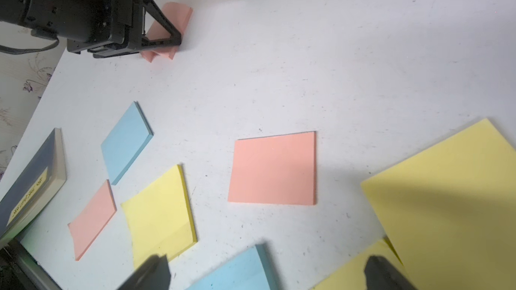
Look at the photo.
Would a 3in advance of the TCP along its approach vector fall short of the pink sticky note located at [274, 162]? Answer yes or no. yes
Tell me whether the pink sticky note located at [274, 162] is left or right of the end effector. right
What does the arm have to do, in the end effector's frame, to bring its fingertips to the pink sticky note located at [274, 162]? right 0.4in, down 1.1in, forward 4.3in
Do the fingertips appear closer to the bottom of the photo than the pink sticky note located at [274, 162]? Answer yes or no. yes
